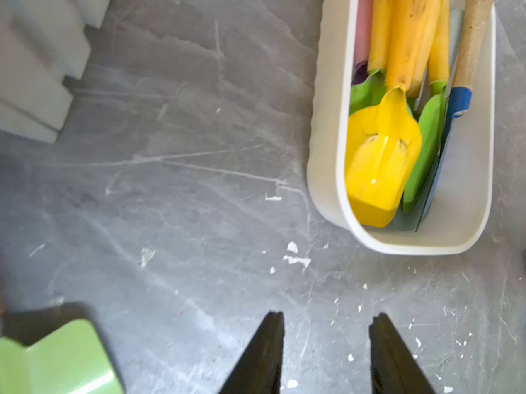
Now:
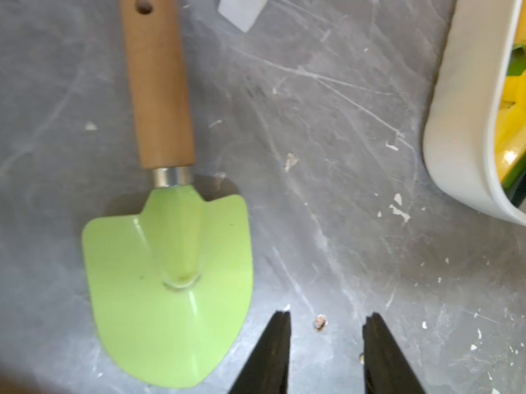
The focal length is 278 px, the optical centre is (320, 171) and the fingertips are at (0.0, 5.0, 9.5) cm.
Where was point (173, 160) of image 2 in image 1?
out of view
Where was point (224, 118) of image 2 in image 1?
[47, 240]
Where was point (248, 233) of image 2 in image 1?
[102, 351]
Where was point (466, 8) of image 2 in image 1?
[325, 33]
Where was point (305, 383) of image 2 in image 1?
out of view
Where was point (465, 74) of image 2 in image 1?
[327, 111]
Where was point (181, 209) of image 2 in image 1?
out of view
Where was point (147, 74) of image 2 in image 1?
out of view
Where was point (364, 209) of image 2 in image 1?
[252, 271]
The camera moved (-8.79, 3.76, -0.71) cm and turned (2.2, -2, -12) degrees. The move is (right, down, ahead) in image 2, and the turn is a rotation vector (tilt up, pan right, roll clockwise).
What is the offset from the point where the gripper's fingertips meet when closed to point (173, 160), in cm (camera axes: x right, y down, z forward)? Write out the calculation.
Match in image 1: out of view, so can't triangulate
Estimated depth ≈ 12.2 cm
Right of the camera = (x - centre x) × depth / focal length = (173 - 320) × 12.2 / 278 = -6.5 cm
Down from the camera = (y - centre y) × depth / focal length = (160 - 171) × 12.2 / 278 = -0.5 cm
Offset = (right, down, depth) - fingertips = (-6.5, -0.5, 12.2) - (0.0, 5.0, 9.5) = (-6.5, -5.5, 2.7) cm
Would the fingertips close on that exact spot? no
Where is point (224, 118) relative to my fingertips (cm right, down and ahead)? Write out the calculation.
Match in image 1: (47, 240)
Lens distortion: small
Without the rotation = (47, 240) rotated by (-2.2, 2, 12) degrees = (55, 193)
Shift in x = 55 - 224 = -169 px
Pixels from centre = 55 - 320 = -265 px
Depth = (focal length × move right - pixels from centre × move ahead) / shift = (278 × (-8.79) - (-265) × (-0.71)) / (-169) = (-2443.62 - 188.15) / (-169) = -2631.77 / (-169) = 15.6 cm
Right of the camera ≈ -5.4 cm
Down from the camera ≈ -2.8 cm
Offset = (right, down, depth) - fingertips = (-5.4, -2.8, 15.6) - (0.0, 5.0, 9.5) = (-5.4, -7.8, 6.1) cm
Would the fingertips close on that exact spot? no
